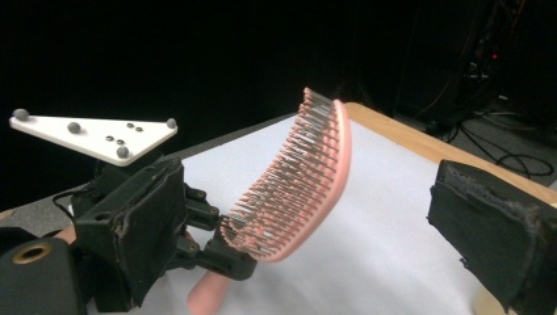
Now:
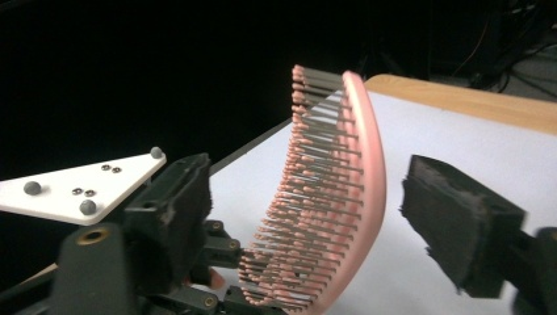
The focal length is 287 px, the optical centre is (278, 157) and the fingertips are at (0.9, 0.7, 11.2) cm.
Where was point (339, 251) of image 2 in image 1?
[301, 222]
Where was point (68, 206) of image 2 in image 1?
[105, 148]
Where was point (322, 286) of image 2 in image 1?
[281, 246]
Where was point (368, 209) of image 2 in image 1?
[328, 200]
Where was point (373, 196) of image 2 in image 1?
[333, 193]
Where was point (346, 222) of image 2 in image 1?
[310, 204]
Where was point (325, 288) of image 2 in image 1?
[283, 247]
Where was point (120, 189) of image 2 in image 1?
[143, 145]
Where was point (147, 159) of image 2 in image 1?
[163, 127]
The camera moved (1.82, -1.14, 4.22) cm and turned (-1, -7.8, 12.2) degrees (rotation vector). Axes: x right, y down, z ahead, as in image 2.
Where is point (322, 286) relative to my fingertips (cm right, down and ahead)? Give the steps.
Match in image 1: (281, 246)
Lens distortion: small
Without the rotation = (281, 246) rotated by (1, 7.8, -12.2) degrees = (338, 235)
Shift in y = 235 - 286 = -51 px
Pixels from centre = 235 - 157 = 78 px
Depth = (focal length × move down - pixels from centre × move ahead) / shift = (287 × (-1.14) - 78 × 4.22) / (-51) = (-327.18 - 329.16) / (-51) = -656.34 / (-51) = 12.9 cm
Right of the camera = (x - centre x) × depth / focal length = (322 - 278) × 12.9 / 287 = 2.0 cm
Down from the camera = (y - centre y) × depth / focal length = (286 - 157) × 12.9 / 287 = 5.8 cm
Offset = (right, down, depth) - fingertips = (2.0, 5.8, 12.9) - (0.9, 0.7, 11.2) = (1.1, 5.1, 1.7) cm
Between the fingers? no
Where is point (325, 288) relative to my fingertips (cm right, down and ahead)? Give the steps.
Match in image 1: (283, 247)
Lens distortion: small
Without the rotation = (283, 247) rotated by (1, 7.8, -12.2) degrees = (341, 236)
Shift in y = 236 - 288 = -52 px
Pixels from centre = 236 - 157 = 79 px
Depth = (focal length × move down - pixels from centre × move ahead) / shift = (287 × (-1.14) - 79 × 4.22) / (-52) = (-327.18 - 333.38) / (-52) = -660.56 / (-52) = 12.7 cm
Right of the camera = (x - centre x) × depth / focal length = (325 - 278) × 12.7 / 287 = 2.1 cm
Down from the camera = (y - centre y) × depth / focal length = (288 - 157) × 12.7 / 287 = 5.8 cm
Offset = (right, down, depth) - fingertips = (2.1, 5.8, 12.7) - (0.9, 0.7, 11.2) = (1.2, 5.1, 1.5) cm
Between the fingers? no
